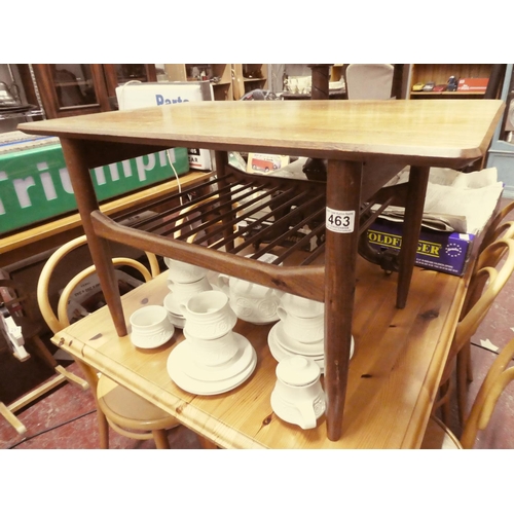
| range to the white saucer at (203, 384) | 1.05 metres. |
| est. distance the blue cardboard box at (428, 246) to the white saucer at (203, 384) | 0.68 metres. |
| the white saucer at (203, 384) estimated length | 0.15 metres. |
